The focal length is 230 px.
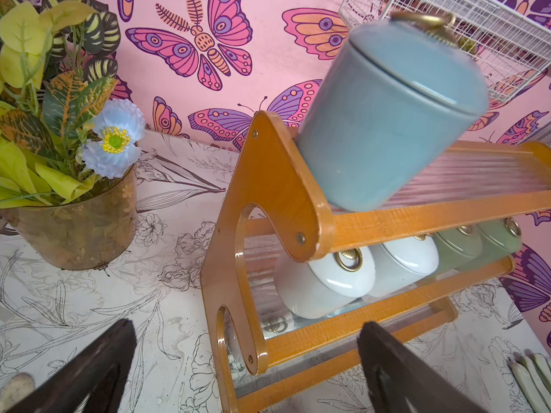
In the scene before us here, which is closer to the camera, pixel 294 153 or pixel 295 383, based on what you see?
pixel 294 153

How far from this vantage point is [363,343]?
0.100m

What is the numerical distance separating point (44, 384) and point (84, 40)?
35.4 cm

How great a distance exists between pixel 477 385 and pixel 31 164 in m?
0.739

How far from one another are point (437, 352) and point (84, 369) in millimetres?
603

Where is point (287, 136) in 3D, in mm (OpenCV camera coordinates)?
(7, -42, 151)

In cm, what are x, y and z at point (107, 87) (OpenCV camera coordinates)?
(-12.5, -8.3, 15.8)

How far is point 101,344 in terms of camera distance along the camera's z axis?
0.229ft

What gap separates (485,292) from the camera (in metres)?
0.659

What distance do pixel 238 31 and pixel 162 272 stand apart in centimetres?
43.1

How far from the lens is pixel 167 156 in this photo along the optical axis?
496 mm

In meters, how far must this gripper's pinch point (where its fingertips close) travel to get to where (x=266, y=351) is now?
0.127

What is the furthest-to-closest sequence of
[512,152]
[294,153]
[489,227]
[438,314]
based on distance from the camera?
[438,314] > [512,152] > [489,227] > [294,153]

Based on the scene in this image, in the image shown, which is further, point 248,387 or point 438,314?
point 438,314

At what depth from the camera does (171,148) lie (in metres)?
0.514

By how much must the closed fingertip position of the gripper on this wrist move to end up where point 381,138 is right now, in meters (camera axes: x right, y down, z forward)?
(0.062, -0.080, 0.023)

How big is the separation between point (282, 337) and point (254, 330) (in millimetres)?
41

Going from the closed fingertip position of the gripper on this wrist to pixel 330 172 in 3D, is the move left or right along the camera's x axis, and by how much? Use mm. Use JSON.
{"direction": "right", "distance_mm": 42}

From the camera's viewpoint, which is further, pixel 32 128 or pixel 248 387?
pixel 248 387

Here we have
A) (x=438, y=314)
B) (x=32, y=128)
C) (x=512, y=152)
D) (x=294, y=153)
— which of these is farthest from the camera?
(x=438, y=314)

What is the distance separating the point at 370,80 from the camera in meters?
0.108

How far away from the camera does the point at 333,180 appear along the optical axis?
0.462 ft

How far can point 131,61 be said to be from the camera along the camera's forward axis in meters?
0.429

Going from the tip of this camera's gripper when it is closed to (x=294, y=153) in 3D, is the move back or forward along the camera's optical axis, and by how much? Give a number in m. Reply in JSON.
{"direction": "forward", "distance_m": 0.047}

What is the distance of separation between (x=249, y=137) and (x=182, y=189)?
33.4 centimetres

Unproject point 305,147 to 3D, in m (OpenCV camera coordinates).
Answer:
(0.018, -0.034, 0.145)

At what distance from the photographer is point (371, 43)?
0.109 m
